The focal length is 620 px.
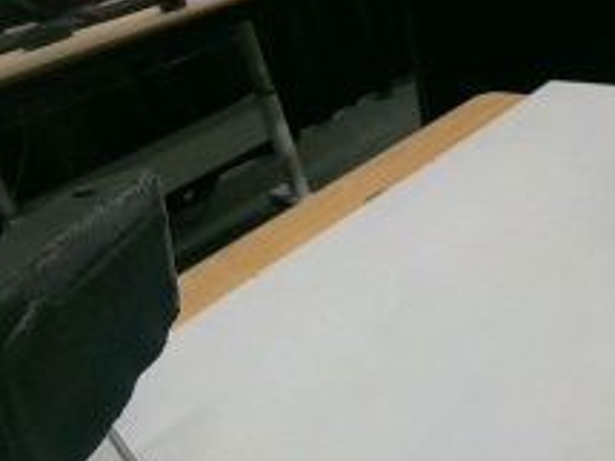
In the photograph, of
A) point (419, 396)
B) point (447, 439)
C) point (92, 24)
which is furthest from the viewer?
point (92, 24)

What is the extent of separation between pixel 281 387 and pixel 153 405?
0.256 ft

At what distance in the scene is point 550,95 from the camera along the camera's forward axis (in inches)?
23.98

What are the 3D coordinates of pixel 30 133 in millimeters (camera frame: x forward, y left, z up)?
(1832, 737, 266)

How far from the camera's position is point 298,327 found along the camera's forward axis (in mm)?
401

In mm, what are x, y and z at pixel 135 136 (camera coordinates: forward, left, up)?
(2017, 512, 291)

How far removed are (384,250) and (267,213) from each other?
158.2 cm

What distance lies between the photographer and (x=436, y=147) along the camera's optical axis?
0.615 meters

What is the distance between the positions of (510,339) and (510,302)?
0.033 metres

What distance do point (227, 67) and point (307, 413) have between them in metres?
1.917

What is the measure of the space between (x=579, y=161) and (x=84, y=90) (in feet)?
5.505

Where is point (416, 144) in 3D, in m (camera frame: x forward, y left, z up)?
(0.635, -0.114, 0.089)

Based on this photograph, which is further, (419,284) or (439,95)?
(439,95)

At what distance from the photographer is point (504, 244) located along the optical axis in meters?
0.409

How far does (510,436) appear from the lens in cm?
27.7

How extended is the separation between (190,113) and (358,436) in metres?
1.892

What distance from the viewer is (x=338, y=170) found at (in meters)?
2.143

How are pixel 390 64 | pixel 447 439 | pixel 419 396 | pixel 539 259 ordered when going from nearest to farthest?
pixel 447 439 → pixel 419 396 → pixel 539 259 → pixel 390 64

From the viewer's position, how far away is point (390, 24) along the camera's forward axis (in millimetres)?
2547

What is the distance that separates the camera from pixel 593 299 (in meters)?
0.336

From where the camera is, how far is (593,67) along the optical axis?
118.4 centimetres

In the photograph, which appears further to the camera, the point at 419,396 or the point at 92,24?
the point at 92,24

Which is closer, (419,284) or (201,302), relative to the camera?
(419,284)
